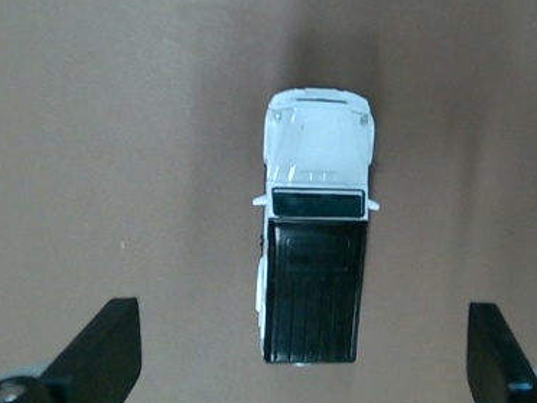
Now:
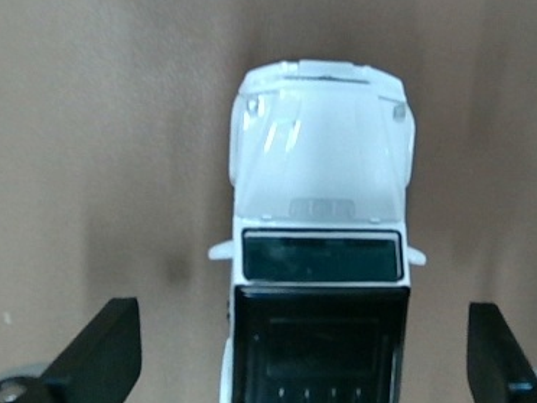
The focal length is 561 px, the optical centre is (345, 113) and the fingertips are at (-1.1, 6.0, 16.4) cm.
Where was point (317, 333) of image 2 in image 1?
[315, 246]
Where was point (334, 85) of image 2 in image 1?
[325, 104]
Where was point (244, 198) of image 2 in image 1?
[273, 170]
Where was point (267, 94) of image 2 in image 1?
[286, 110]
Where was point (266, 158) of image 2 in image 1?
[285, 147]
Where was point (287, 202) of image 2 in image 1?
[298, 173]
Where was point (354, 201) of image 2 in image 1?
[336, 172]
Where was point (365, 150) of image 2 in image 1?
[343, 143]
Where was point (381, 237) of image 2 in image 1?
[352, 193]
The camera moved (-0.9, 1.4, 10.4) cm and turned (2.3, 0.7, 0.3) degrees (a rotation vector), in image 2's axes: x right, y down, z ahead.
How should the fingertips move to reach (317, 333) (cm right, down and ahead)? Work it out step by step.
Same point in image 1: (315, 246)
Lens distortion: small
Without the rotation = (315, 246) rotated by (-2.3, -0.7, -0.3) degrees = (309, 270)
Parallax in y = 270 − 333 = -63 px
Pixels from centre = 270 − 113 = 157 px
Depth = (focal length × move down − pixels from centre × move ahead) / parallax = (561 × 1.4 − 157 × 10.4) / (-63) = (785.4 − 1632.8) / (-63) = -847.4 / (-63) = 13.5 cm
Right of the camera = (x − centre x) × depth / focal length = (317 − 345) × 13.5 / 561 = -0.7 cm
Down from the camera = (y − centre y) × depth / focal length = (333 − 113) × 13.5 / 561 = 5.3 cm
From the fingertips = (right, down, depth) − fingertips = (-0.7, 5.3, 13.5) − (-1.1, 6.0, 16.4) = (0.4, -0.7, -2.9) cm
Between the fingers? maybe
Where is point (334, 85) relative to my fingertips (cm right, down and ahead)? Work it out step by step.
Same point in image 1: (325, 104)
Lens distortion: small
Without the rotation = (325, 104) rotated by (-2.3, -0.7, -0.3) degrees = (318, 127)
Parallax in y = 127 − 85 = 42 px
Pixels from centre = 127 − 113 = 14 px
Depth = (focal length × move down − pixels from centre × move ahead) / parallax = (561 × 1.4 − 14 × 10.4) / 42 = (785.4 − 145.6) / 42 = 639.8 / 42 = 15.2 cm
Right of the camera = (x − centre x) × depth / focal length = (334 − 345) × 15.2 / 561 = -0.3 cm
Down from the camera = (y − centre y) × depth / focal length = (85 − 113) × 15.2 / 561 = -0.8 cm
From the fingertips = (right, down, depth) − fingertips = (-0.3, -0.8, 15.2) − (-1.1, 6.0, 16.4) = (0.8, -6.8, -1.2) cm
Between the fingers? no
